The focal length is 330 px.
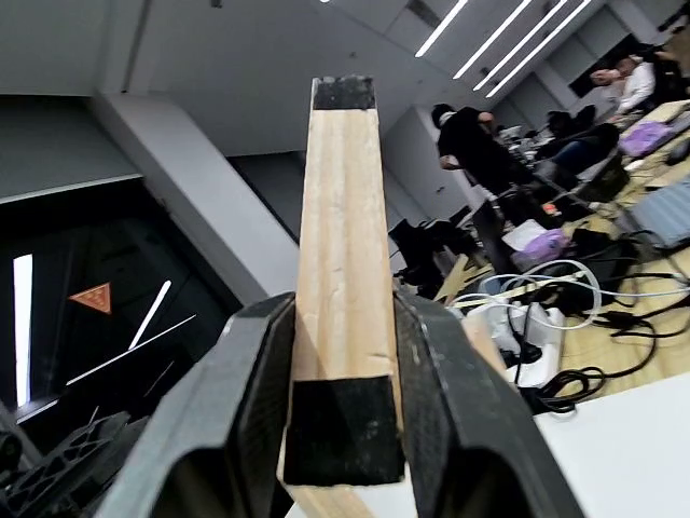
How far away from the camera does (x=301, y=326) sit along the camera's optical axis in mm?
91

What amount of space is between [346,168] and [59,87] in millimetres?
2466

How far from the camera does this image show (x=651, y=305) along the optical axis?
18.60 inches

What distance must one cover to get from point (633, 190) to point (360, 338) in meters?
1.229

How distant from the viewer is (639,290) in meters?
0.520

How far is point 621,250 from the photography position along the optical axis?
2.047 feet

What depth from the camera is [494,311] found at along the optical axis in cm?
58.4

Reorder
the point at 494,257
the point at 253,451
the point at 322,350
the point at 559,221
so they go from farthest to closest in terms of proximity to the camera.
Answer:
the point at 559,221 → the point at 494,257 → the point at 322,350 → the point at 253,451

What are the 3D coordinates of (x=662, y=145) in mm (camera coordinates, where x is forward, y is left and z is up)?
(1101, -1084, 451)

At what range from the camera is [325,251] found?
10.4cm

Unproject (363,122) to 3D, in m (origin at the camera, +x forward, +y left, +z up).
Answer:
(0.123, -0.007, 0.058)

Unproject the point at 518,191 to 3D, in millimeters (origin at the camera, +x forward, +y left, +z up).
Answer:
(1031, -545, 270)

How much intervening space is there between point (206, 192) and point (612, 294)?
194.8cm

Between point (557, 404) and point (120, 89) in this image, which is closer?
point (557, 404)

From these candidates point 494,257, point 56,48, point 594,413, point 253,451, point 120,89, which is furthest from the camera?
point 120,89

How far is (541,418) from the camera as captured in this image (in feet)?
1.383

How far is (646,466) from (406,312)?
1.176ft

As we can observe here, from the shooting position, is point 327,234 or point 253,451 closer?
point 253,451

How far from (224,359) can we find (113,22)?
2.426 metres

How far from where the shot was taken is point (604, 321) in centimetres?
52.1

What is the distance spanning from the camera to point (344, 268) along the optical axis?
3.95 inches

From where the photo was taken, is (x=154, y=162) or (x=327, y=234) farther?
(x=154, y=162)

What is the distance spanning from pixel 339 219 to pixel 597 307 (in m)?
0.619
